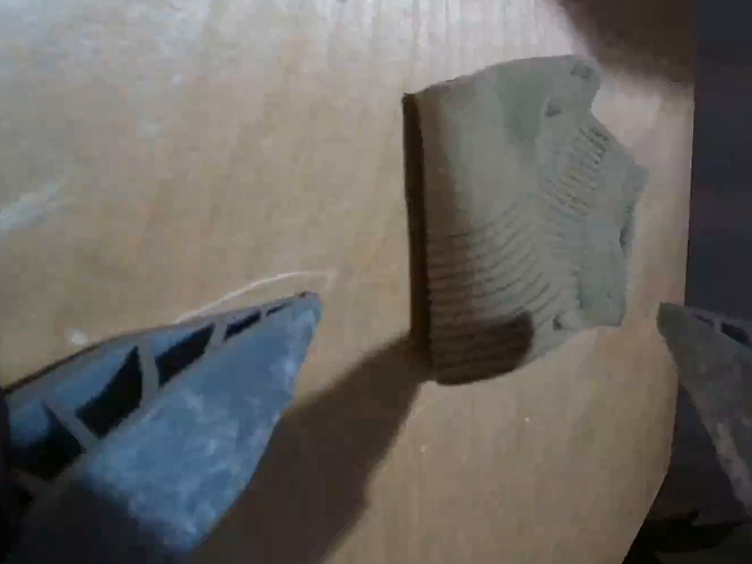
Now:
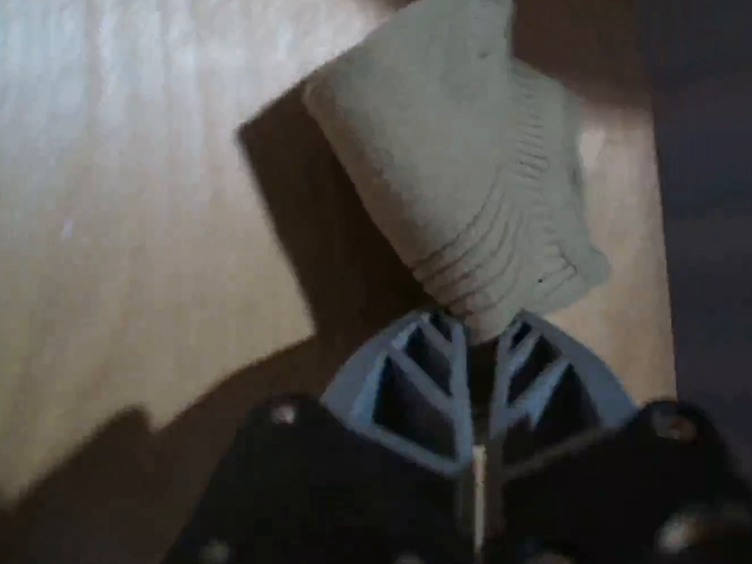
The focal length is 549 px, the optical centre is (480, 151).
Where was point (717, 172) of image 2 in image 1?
[734, 154]
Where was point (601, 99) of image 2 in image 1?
[661, 72]
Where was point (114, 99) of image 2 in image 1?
[418, 31]
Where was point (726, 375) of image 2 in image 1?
hidden
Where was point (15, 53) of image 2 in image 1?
out of view
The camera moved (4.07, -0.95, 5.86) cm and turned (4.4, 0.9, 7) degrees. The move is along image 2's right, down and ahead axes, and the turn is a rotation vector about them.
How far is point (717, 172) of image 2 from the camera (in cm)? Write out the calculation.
Match in image 1: (734, 154)
Lens distortion: small
Without the rotation = (734, 154) rotated by (-4.4, -0.9, -7) degrees = (725, 166)
Parallax in x = 725 - 717 = 8 px, too small to triangulate
Estimated depth ~ 83.5 cm
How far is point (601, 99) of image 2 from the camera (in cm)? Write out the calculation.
Match in image 1: (661, 72)
Lens distortion: small
Without the rotation = (661, 72) rotated by (-4.4, -0.9, -7) degrees = (642, 94)
Parallax in x = 642 - 601 = 41 px
Pixels from centre = 642 - 480 = 162 px
Depth = (focal length * move right - pixels from centre * move ahead) / parallax = (549 * 4.07 - 162 * 5.86) / 41 = (2234.43 - 949.32) / 41 = 1285.11 / 41 = 31.3 cm
